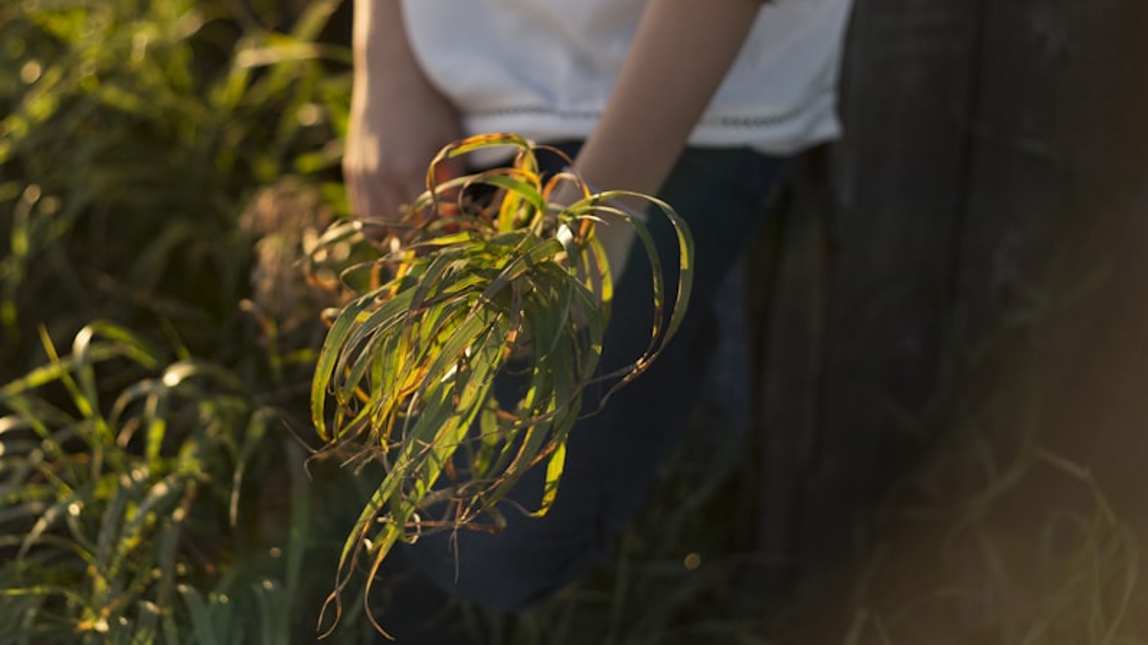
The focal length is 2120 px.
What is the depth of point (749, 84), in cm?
201.3
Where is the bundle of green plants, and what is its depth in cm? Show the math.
Position in the image: (473, 343)
Edge pixels: (334, 602), (572, 174)
Size in the image = √((572 − 334)² + (602 − 174)²) = 490 px
True size ≈ 38.0 cm
Depth = focal length × true size / size in the image = 2120 × 38.0 / 490 = 164.4 cm
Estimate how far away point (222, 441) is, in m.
2.124
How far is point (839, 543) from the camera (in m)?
2.416
